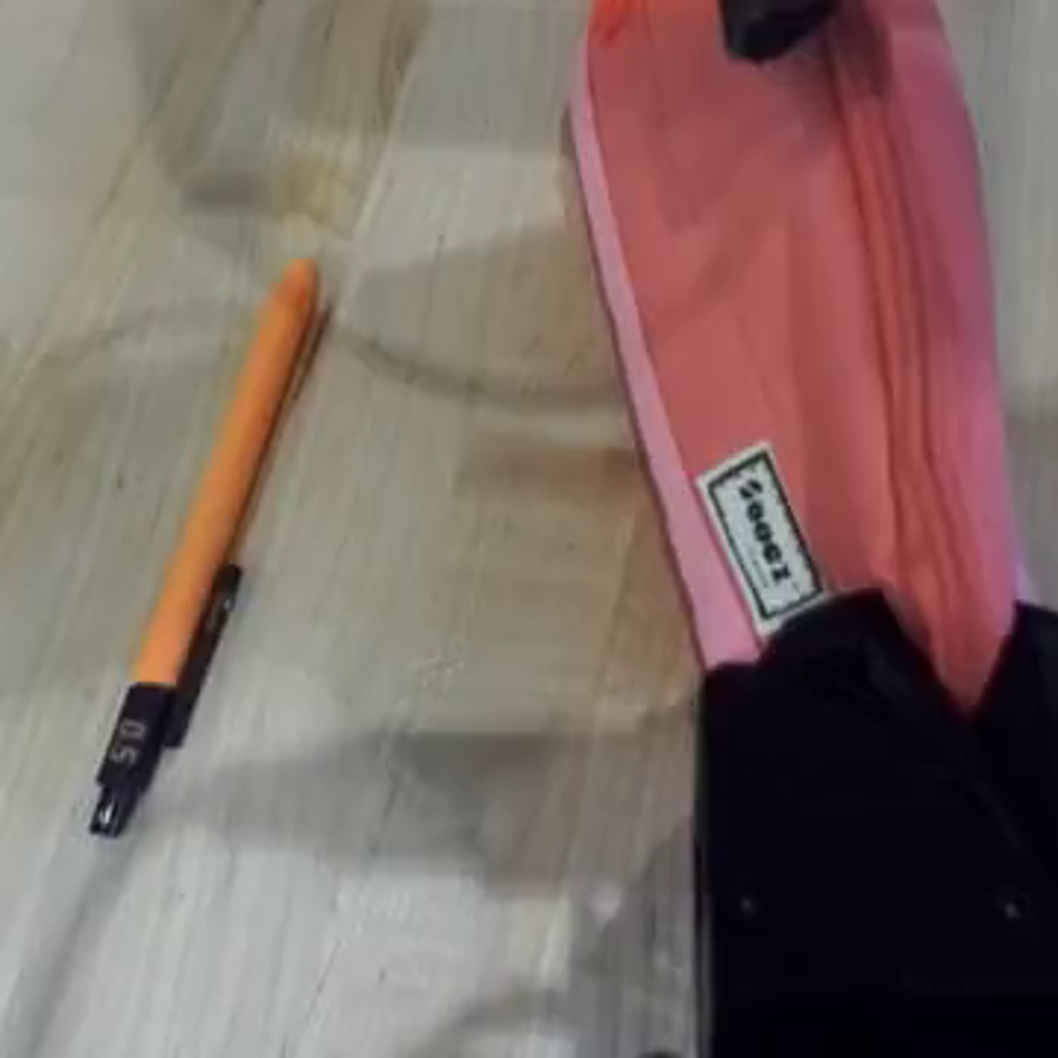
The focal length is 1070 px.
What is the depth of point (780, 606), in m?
0.226
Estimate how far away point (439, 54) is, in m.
0.305
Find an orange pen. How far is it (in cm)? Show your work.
Location: (213, 559)
Edge pixels: (109, 837), (314, 264)
Apparent size = √((314 − 109)² + (837 − 264)²) = 609 px
Physical size ≈ 14.5 cm
Distance = focal length × physical size ÷ apparent size = 1070 × 14.5 ÷ 609 = 25.5 cm
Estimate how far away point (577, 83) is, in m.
0.279
